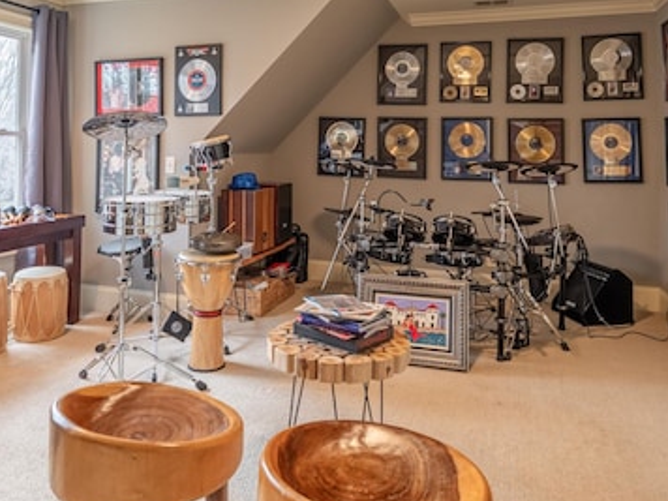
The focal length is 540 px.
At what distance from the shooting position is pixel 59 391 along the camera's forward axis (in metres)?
2.82

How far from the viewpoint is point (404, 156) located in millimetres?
5360

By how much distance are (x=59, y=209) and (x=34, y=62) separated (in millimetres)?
1133

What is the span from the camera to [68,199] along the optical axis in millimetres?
4207

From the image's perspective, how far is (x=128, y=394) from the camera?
5.36 ft

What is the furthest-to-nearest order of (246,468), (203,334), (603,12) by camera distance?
(603,12) → (203,334) → (246,468)

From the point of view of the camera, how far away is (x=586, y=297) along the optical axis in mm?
4441

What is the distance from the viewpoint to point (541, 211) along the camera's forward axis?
17.1 ft

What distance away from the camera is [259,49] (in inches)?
150

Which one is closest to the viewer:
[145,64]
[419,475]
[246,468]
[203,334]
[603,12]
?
[419,475]

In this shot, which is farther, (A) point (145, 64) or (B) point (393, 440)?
(A) point (145, 64)

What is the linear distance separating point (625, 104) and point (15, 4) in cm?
504

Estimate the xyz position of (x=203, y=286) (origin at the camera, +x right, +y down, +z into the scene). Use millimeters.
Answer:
(-784, 204, 3172)

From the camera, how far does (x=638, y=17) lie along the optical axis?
15.5ft

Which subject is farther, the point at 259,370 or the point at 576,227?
the point at 576,227

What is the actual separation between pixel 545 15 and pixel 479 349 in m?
3.05

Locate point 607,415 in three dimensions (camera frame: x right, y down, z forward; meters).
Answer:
(1.34, 0.81, 2.95)

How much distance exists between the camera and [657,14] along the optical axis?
4.61 metres

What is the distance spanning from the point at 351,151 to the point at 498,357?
258 centimetres

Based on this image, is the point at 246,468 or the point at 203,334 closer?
the point at 246,468

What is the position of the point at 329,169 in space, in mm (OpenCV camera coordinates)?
(-70, -837, 5506)

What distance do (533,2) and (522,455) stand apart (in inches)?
149

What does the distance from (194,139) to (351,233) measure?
2.04 meters
